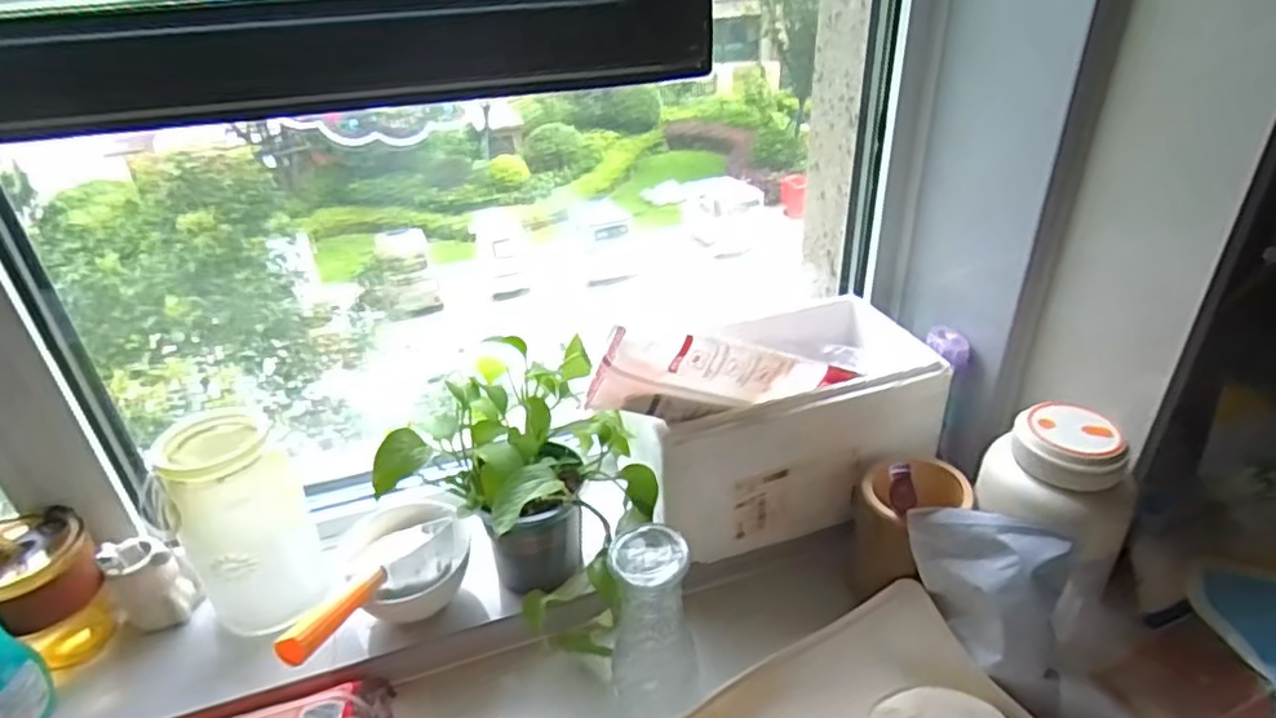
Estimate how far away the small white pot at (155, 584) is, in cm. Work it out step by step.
Edges: (126, 539), (177, 626)
True span ≈ 8.7 cm
Apparent span = sqrt((177 - 126)^2 + (626 - 539)^2) = 101 px
Focal length ≈ 740 px
Distance = focal length * true span / apparent span = 740 * 8.7 / 101 = 63.7 cm
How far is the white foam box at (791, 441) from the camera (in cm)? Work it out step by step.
Edges: (638, 457), (948, 363)
True span ≈ 31.6 cm
Apparent span = sqrt((948 - 638)^2 + (457 - 363)^2) = 324 px
Distance = focal length * true span / apparent span = 740 * 31.6 / 324 = 72.2 cm
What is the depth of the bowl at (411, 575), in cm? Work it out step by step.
Edges: (339, 552), (469, 552)
True span ≈ 11.4 cm
Apparent span = 469 - 339 = 130 px
Distance = focal length * true span / apparent span = 740 * 11.4 / 130 = 64.9 cm
